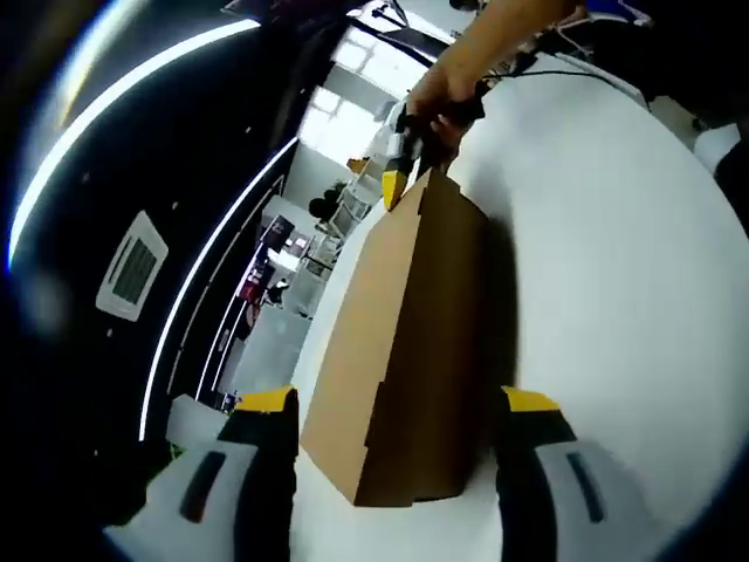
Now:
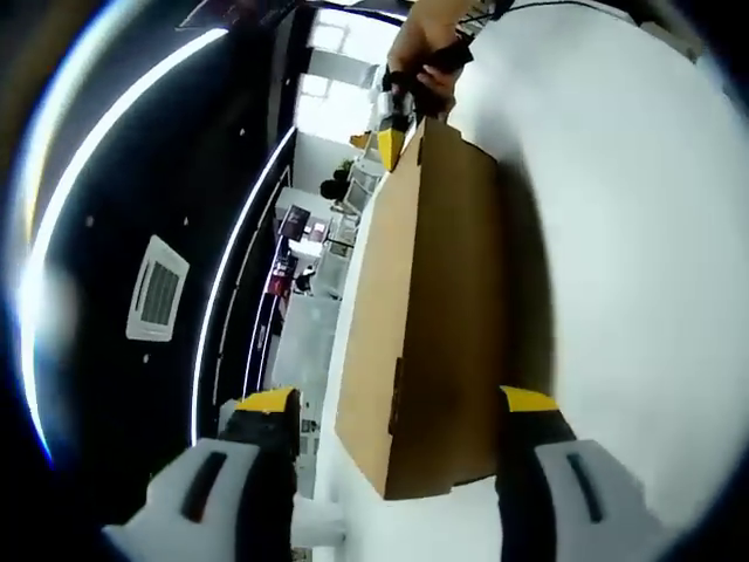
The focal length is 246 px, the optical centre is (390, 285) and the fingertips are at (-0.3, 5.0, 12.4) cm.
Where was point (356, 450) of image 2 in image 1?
[322, 462]
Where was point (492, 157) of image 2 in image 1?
[483, 213]
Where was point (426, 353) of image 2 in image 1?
[404, 380]
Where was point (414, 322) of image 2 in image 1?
[397, 354]
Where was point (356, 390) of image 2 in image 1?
[329, 404]
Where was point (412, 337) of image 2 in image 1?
[394, 365]
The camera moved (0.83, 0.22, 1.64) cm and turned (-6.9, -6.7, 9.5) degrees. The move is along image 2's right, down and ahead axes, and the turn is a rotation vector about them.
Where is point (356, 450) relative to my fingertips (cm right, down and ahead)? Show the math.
In image 1: (322, 462)
Lens distortion: too large to triangulate
Depth by eye: about 15.3 cm
Right of the camera: about -2.6 cm
Down from the camera: about 12.4 cm
From the fingertips = (right, down, depth) - fingertips = (-2.6, 12.4, 15.3) - (-0.3, 5.0, 12.4) = (-2.3, 7.4, 2.9) cm
Between the fingers? no
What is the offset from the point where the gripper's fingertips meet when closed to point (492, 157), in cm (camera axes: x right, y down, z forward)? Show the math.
In image 1: (483, 213)
Lens distortion: too large to triangulate
Depth by eye: about 22.8 cm
Right of the camera: about 11.2 cm
Down from the camera: about -14.1 cm
From the fingertips = (right, down, depth) - fingertips = (11.2, -14.1, 22.8) - (-0.3, 5.0, 12.4) = (11.5, -19.1, 10.4) cm
Between the fingers? no
